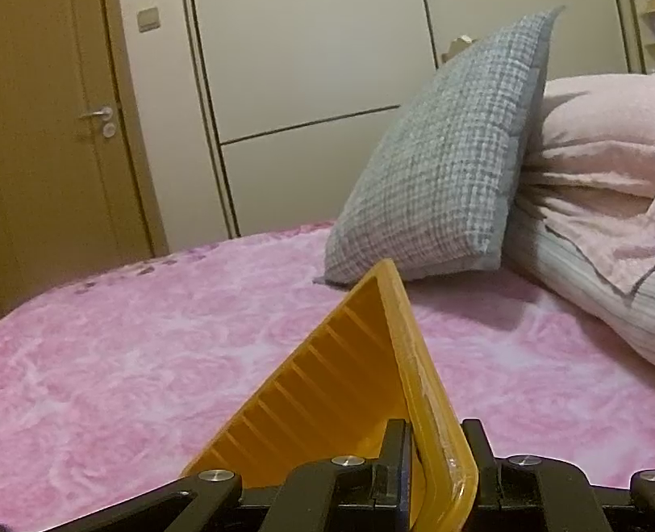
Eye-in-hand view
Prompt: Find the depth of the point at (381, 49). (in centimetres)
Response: 219.7 cm.

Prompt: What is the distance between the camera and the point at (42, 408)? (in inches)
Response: 26.3 in.

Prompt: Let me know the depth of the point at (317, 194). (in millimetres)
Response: 2300 mm.

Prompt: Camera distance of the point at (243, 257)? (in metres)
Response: 1.249 m.

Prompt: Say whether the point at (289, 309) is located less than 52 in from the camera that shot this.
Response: Yes.

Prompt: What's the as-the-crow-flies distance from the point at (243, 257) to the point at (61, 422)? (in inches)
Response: 26.3 in.

